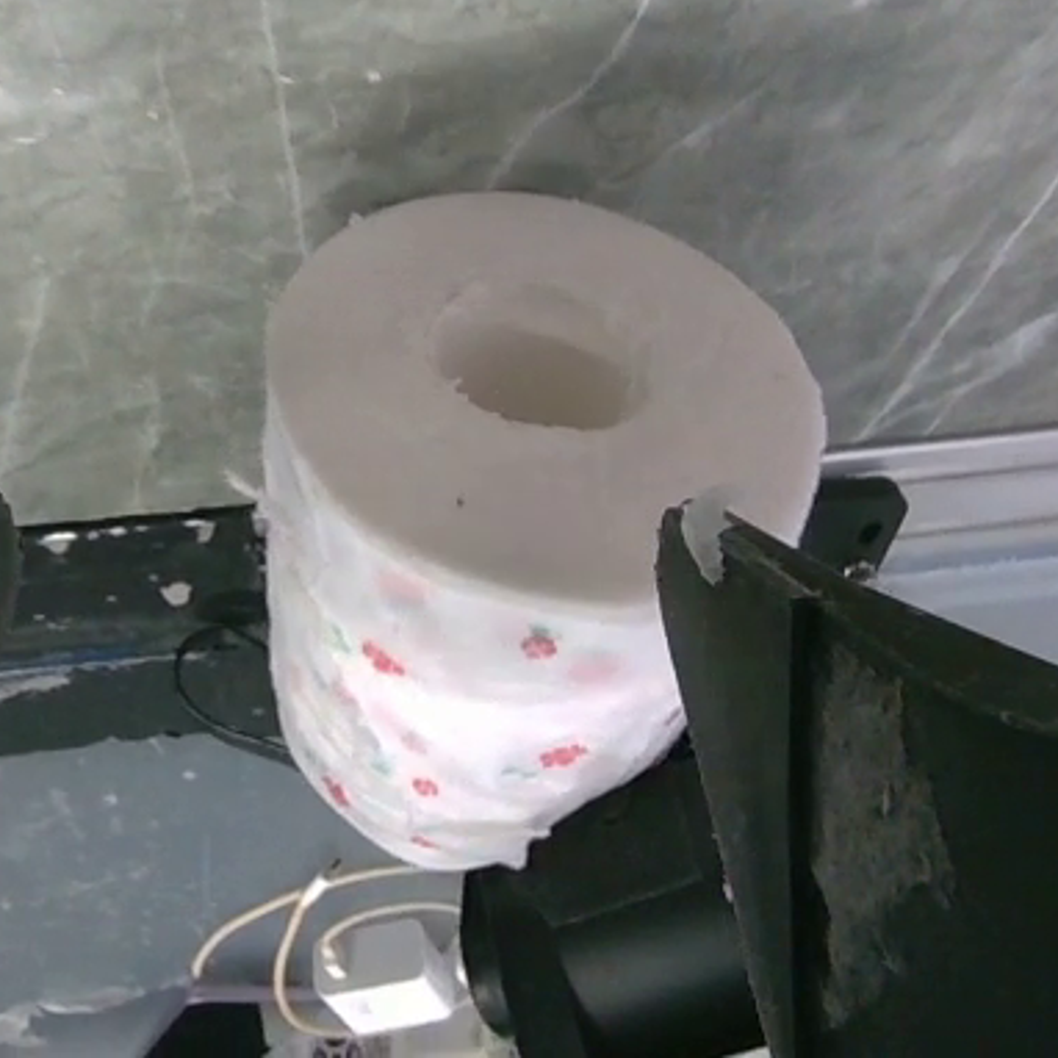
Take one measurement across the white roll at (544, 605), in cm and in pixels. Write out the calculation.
Physical span ~ 13.8 cm
Edges: (544, 198), (544, 832)
Span in pixels = 832 - 198 = 634 px
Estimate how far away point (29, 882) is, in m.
0.457
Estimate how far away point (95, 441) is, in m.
0.288
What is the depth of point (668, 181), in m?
0.252
